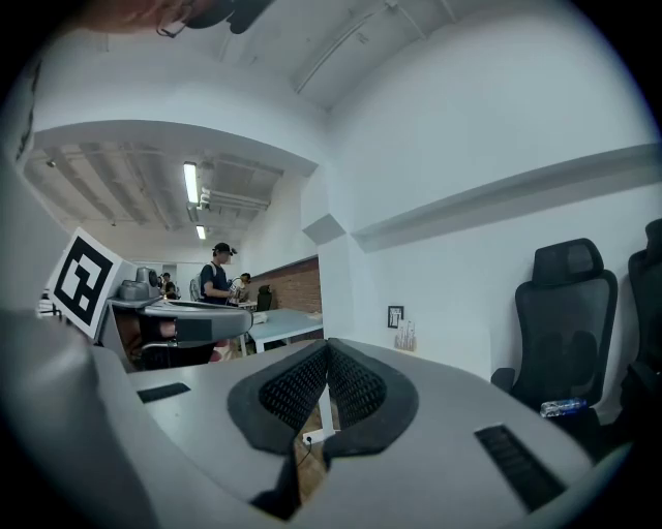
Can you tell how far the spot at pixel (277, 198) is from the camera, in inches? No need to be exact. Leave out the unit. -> 100
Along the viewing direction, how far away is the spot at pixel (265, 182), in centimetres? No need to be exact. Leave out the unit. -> 268
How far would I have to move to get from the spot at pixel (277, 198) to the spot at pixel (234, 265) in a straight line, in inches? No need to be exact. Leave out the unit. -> 148
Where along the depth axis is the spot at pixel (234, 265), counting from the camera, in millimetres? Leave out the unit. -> 5068
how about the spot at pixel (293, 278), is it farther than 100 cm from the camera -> yes
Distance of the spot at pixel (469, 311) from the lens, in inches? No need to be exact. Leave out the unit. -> 26
